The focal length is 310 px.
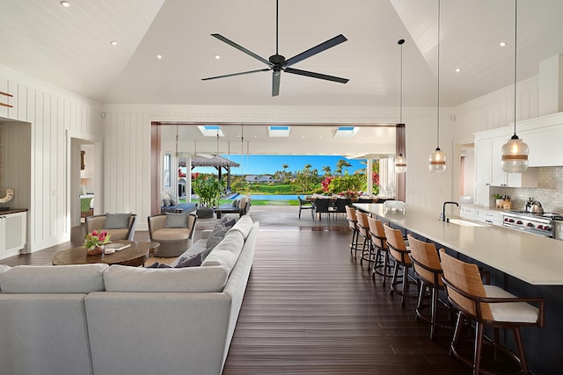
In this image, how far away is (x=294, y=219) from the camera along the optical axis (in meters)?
10.2

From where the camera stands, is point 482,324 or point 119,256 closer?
point 482,324

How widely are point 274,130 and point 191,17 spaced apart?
6749 mm

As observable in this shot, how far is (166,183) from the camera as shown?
1314cm

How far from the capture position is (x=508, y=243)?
2.70 m

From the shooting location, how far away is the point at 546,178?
17.4ft

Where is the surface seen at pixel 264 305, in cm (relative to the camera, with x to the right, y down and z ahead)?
(-18, 127, 336)

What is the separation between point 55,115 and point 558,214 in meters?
9.15

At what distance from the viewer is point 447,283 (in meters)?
2.25

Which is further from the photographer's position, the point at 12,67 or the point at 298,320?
the point at 12,67

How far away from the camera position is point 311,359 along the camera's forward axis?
2.37 m

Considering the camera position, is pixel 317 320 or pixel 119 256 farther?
pixel 119 256

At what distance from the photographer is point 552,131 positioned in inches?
187

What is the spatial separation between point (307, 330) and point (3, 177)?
6237 millimetres

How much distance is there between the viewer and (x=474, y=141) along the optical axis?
6891mm

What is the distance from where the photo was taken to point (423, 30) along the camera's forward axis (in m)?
5.50

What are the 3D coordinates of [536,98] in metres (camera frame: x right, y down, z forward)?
(4.57, -1.60, 5.61)

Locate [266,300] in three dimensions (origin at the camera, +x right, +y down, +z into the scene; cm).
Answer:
(-17, 126, 348)

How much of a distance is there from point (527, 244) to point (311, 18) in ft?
15.1

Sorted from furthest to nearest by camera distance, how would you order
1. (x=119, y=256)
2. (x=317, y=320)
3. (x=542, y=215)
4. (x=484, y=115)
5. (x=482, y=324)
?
(x=484, y=115)
(x=542, y=215)
(x=119, y=256)
(x=317, y=320)
(x=482, y=324)

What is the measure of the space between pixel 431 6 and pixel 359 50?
59.3 inches

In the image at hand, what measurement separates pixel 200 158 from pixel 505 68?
998cm

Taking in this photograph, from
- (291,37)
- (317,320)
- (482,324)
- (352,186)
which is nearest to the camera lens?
(482,324)
